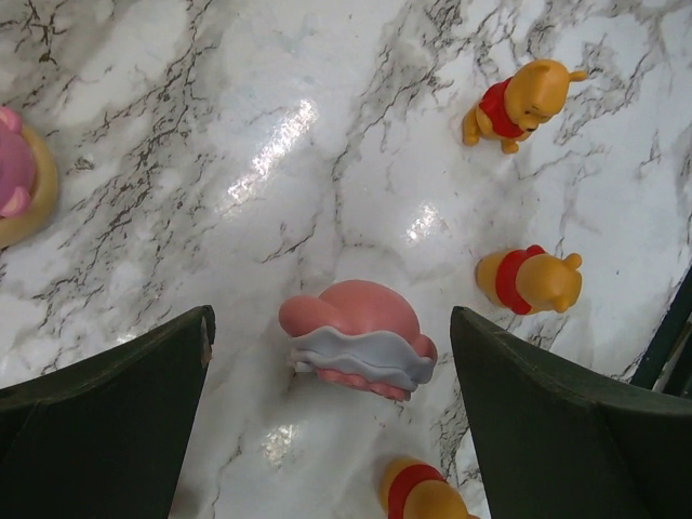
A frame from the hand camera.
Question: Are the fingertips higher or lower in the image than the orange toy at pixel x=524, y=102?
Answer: lower

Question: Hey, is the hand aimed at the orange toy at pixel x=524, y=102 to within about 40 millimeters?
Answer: no

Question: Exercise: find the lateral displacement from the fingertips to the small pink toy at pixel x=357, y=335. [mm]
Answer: 9 millimeters to the right

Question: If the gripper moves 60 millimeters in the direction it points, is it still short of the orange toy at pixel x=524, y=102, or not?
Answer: yes

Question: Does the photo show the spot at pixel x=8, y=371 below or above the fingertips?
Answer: below

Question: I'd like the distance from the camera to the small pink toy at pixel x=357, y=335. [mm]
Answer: around 130 millimeters

